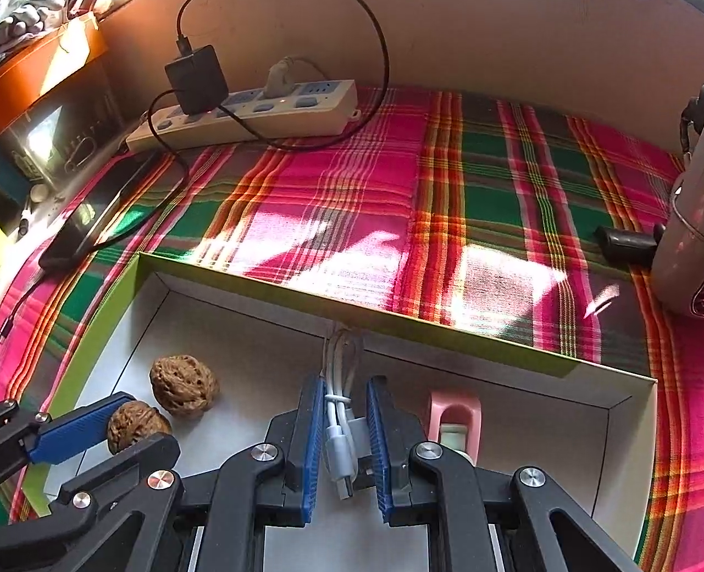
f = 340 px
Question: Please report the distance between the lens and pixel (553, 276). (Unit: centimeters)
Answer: 15.8 centimeters

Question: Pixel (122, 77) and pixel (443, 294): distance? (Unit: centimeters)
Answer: 54.3 centimeters

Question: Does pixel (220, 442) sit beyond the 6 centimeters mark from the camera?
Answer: yes

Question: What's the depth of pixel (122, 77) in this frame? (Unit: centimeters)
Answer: 35.2 centimeters

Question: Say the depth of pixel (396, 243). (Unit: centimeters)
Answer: 18.2 centimeters

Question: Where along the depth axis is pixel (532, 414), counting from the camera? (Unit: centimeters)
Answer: 11.8 centimeters

